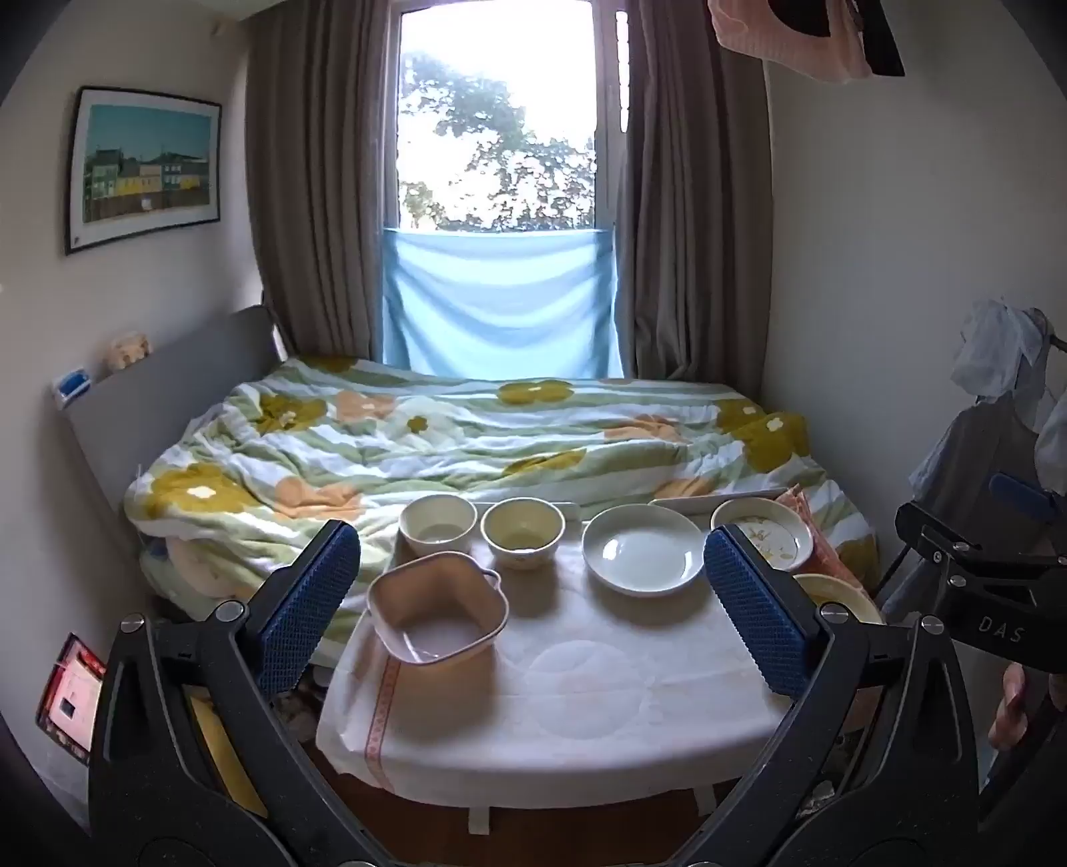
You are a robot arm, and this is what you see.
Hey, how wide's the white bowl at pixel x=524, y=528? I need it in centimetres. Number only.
13

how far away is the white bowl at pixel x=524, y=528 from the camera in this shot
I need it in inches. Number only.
26

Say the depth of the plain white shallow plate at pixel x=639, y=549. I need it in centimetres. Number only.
63

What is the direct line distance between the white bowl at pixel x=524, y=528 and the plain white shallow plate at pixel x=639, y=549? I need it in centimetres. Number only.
19

